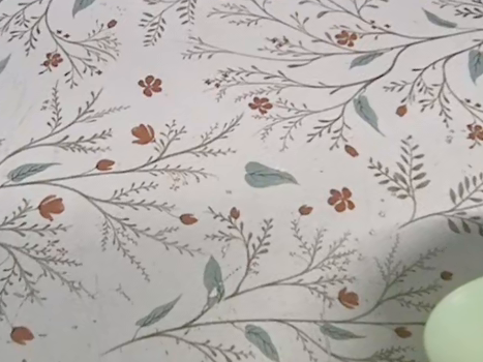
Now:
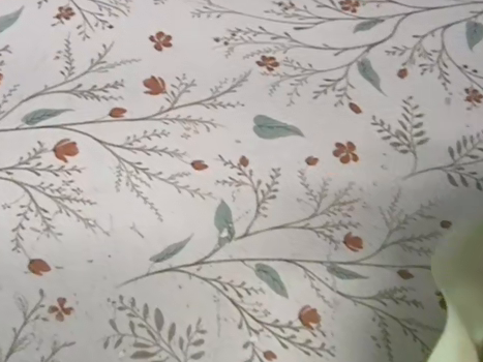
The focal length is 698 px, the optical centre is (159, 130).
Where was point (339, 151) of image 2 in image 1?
[334, 198]
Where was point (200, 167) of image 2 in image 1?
[189, 220]
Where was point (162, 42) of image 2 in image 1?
[152, 87]
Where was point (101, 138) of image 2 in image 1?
[88, 193]
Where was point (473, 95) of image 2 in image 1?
[476, 132]
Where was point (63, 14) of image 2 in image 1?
[51, 61]
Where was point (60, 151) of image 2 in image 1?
[45, 209]
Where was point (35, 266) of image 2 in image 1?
[18, 334]
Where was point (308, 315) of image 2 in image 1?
out of view
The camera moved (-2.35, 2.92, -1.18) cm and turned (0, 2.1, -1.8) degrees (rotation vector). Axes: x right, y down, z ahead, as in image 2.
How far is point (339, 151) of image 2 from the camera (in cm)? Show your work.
Match in image 1: (334, 198)
Lens distortion: small, but non-square pixels can throw off triangulation
Estimated depth ≈ 43.0 cm
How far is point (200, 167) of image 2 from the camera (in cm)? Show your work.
Match in image 1: (189, 220)
Lens distortion: small, but non-square pixels can throw off triangulation
Estimated depth ≈ 41.5 cm
